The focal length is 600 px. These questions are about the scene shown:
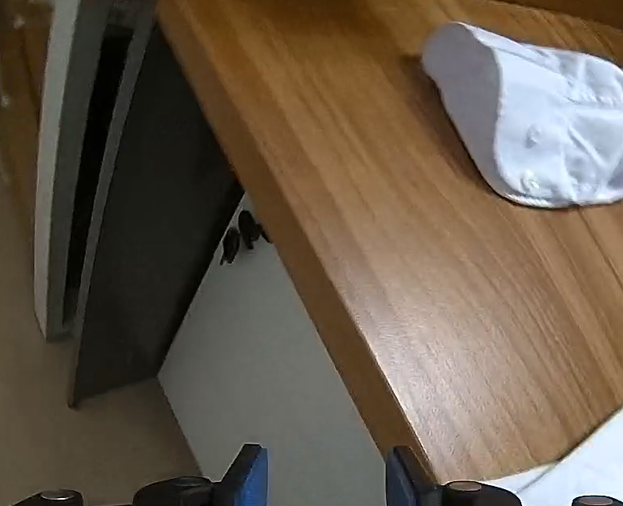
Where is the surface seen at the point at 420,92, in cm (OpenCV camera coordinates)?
(5.3, -7.9, 28.1)

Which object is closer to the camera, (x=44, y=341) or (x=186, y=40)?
(x=186, y=40)

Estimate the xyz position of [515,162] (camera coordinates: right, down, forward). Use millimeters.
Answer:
(93, -43, 261)

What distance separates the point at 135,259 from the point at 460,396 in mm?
389

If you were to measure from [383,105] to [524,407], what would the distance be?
14.3cm

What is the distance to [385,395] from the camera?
0.192 meters

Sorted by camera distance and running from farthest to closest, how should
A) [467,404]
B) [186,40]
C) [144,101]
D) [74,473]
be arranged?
[74,473] → [144,101] → [186,40] → [467,404]

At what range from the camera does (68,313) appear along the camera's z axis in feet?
2.551

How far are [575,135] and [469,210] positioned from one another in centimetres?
9.0

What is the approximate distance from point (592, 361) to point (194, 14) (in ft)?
0.761

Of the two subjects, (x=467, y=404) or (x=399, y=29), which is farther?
(x=399, y=29)

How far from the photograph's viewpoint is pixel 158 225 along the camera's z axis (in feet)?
1.605

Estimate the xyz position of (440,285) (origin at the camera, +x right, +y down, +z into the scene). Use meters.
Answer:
(0.048, 0.012, 0.220)

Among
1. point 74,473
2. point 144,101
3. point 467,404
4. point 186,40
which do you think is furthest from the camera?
point 74,473

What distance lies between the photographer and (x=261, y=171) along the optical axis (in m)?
0.224

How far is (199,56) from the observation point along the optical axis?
0.245 metres

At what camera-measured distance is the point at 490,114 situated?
26.1 centimetres

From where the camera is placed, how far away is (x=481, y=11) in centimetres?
37.3

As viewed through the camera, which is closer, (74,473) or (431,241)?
(431,241)

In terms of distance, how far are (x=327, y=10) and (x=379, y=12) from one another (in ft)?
0.116

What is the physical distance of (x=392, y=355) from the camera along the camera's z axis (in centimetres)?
19.7

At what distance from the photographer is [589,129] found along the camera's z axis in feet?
0.948

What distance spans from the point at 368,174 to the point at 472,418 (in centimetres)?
10.2
